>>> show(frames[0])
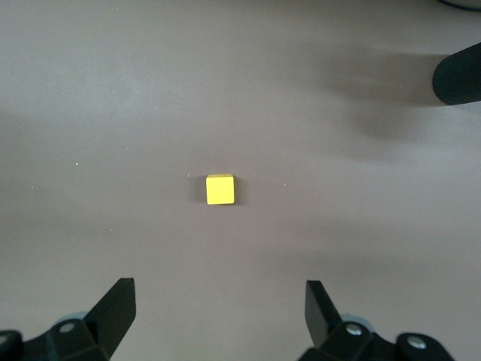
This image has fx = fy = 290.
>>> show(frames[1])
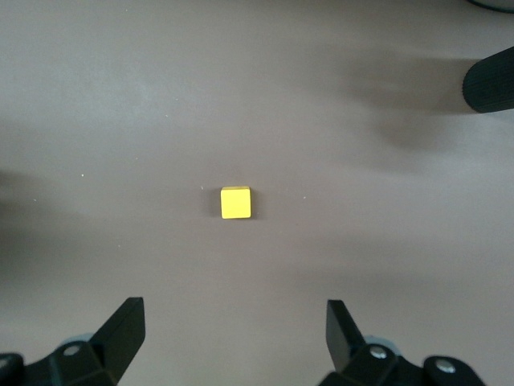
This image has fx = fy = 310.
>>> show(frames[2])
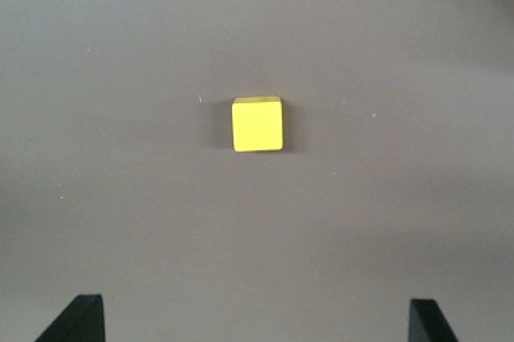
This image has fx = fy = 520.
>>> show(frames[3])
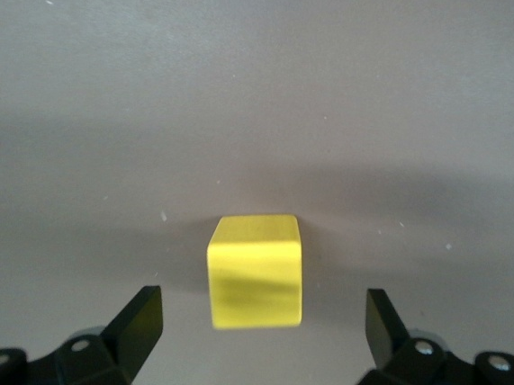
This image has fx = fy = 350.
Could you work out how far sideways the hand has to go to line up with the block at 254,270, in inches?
left by 0.3 in
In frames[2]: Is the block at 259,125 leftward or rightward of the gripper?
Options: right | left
left
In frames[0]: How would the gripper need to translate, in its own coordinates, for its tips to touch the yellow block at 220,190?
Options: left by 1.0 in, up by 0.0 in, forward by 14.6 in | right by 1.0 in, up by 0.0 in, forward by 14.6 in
left by 1.0 in, up by 0.0 in, forward by 14.6 in
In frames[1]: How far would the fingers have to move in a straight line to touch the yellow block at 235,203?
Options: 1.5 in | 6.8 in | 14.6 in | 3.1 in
14.6 in
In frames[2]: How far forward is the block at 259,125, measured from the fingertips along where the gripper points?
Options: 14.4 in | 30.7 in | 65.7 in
14.4 in
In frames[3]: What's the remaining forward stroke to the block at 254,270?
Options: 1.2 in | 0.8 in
0.8 in
